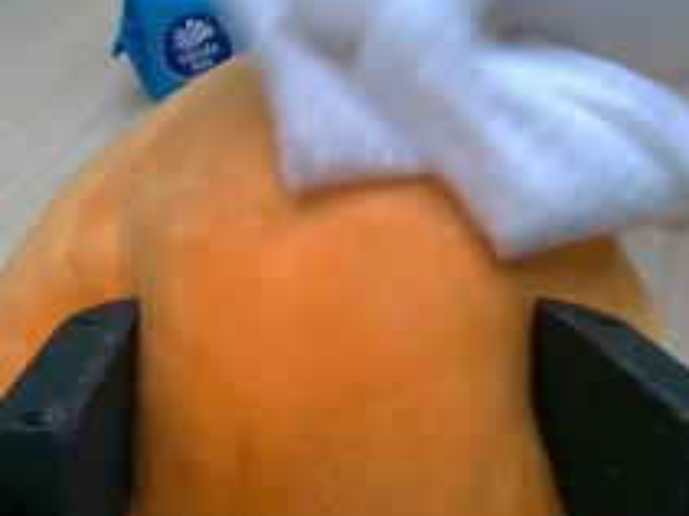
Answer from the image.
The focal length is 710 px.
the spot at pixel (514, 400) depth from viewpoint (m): 0.090
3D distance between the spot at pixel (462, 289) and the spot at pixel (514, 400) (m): 0.015
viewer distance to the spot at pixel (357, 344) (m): 0.083
